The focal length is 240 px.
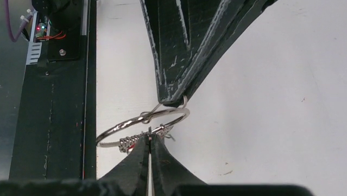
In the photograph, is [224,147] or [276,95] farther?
[276,95]

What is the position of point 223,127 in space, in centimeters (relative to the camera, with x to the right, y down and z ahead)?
(9.3, 5.7, 44.8)

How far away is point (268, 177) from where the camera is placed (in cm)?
41.6

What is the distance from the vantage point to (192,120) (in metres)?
0.449

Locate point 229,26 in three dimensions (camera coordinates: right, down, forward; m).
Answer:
(0.030, -0.039, 0.135)

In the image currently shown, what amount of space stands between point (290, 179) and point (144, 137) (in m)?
0.378

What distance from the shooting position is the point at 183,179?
0.079 m

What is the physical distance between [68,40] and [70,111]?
0.166m

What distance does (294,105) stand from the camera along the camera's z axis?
47.7 centimetres

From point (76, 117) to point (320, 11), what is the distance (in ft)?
1.944

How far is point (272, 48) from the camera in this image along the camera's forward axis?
530 mm

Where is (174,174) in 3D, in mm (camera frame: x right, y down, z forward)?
(0, 27, 83)

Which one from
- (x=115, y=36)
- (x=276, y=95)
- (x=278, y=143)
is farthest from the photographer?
(x=115, y=36)

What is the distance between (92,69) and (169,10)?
0.373 meters

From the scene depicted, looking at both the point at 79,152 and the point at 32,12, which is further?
the point at 32,12

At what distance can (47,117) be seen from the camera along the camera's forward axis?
430mm

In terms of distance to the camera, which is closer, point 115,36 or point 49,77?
point 49,77

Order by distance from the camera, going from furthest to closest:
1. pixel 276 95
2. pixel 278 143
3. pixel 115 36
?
pixel 115 36, pixel 276 95, pixel 278 143

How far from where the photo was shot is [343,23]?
570 millimetres

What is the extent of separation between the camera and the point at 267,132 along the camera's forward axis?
45.0 centimetres

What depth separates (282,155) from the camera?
0.434 meters

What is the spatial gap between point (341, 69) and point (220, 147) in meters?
0.312

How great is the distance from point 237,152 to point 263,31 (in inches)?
11.15
